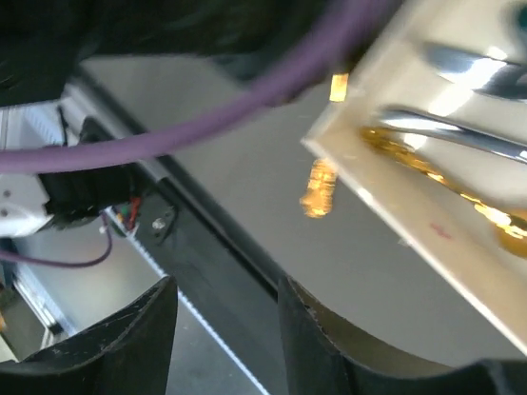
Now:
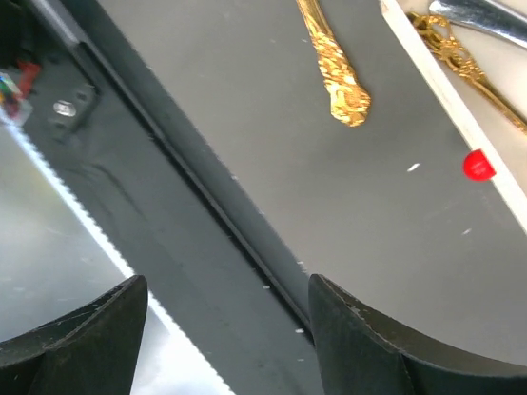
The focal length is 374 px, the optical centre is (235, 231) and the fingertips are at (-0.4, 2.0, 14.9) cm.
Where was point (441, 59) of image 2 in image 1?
[392, 159]
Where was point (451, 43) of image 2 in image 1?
[396, 147]
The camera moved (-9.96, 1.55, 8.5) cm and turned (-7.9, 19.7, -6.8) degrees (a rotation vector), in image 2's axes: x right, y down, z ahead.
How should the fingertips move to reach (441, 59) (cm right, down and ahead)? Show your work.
Match in image 1: (392, 159)
Lens distortion: small
Corrected for the turn = (392, 159) rotated by (7.9, -19.7, 6.8) degrees = (268, 123)
Shift in x = 268 − 441 = -173 px
Pixels from centre = 268 − 235 = 33 px
Depth = (focal length × move right − pixels from centre × move ahead) / shift = (374 × (-9.96) − 33 × 8.5) / (-173) = (-3725.04 − 280.5) / (-173) = -4005.54 / (-173) = 23.2 cm
Right of the camera ≈ 13.0 cm
Down from the camera ≈ -10.8 cm
Offset = (right, down, depth) − fingertips = (13.0, -10.8, 23.2) − (-0.4, 2.0, 14.9) = (13.4, -12.8, 8.3) cm
Between the fingers? no
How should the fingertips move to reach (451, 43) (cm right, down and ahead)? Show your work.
Match in image 1: (396, 147)
Lens distortion: small
Corrected for the turn = (396, 147) rotated by (7.9, -19.7, 6.8) degrees = (273, 112)
Shift in x = 273 − 451 = -178 px
Pixels from centre = 273 − 235 = 38 px
Depth = (focal length × move right − pixels from centre × move ahead) / shift = (374 × (-9.96) − 38 × 8.5) / (-178) = (-3725.04 − 323) / (-178) = -4048.04 / (-178) = 22.7 cm
Right of the camera ≈ 13.2 cm
Down from the camera ≈ -11.6 cm
Offset = (right, down, depth) − fingertips = (13.2, -11.6, 22.7) − (-0.4, 2.0, 14.9) = (13.6, -13.6, 7.8) cm
Between the fingers? no
